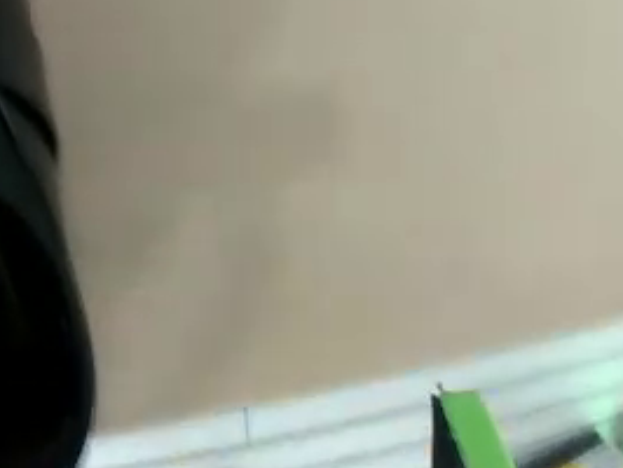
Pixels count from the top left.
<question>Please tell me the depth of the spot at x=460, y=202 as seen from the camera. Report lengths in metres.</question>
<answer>0.315 m, roughly.</answer>
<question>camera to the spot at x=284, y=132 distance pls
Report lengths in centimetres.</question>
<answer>The depth is 27.9 cm.</answer>
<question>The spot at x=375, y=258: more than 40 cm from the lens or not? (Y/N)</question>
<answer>N.</answer>
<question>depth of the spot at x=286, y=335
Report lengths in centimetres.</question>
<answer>Somewhere near 31.2 cm.</answer>
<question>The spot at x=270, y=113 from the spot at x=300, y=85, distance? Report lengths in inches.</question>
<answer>Looks like 0.5 in.</answer>
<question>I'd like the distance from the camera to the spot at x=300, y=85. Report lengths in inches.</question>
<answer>Around 10.8 in.</answer>
